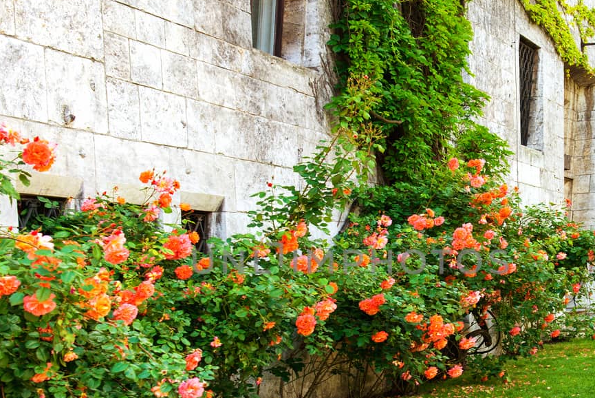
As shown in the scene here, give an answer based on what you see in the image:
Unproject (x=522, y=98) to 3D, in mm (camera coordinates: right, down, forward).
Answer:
(3378, -1502, 13459)

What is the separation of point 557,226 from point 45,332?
7.52m

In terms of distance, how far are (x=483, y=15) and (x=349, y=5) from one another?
3.59 metres

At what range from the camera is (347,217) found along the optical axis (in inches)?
351

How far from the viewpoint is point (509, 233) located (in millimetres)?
8915

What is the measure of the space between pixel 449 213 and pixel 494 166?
6.43 feet

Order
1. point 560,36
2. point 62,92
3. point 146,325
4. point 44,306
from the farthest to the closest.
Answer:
point 560,36
point 62,92
point 146,325
point 44,306

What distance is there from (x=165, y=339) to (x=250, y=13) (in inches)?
143

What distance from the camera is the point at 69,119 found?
6.02m

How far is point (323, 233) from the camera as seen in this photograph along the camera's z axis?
829cm

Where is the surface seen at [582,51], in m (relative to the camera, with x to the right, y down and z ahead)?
(4.70, -2.41, 14.74)

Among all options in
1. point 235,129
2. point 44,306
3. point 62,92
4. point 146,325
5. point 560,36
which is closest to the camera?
point 44,306

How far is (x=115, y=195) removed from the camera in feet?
19.8

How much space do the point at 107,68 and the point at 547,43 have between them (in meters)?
9.01

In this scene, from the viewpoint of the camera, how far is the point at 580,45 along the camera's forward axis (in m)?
14.7

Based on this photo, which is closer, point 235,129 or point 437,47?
point 235,129

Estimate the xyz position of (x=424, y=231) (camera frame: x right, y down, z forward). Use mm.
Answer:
(1202, 310, 8483)

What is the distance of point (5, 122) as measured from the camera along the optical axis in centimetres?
557

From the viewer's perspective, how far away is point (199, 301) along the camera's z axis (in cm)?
578

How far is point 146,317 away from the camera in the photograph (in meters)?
5.16

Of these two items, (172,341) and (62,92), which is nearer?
(172,341)

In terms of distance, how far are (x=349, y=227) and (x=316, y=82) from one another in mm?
1448
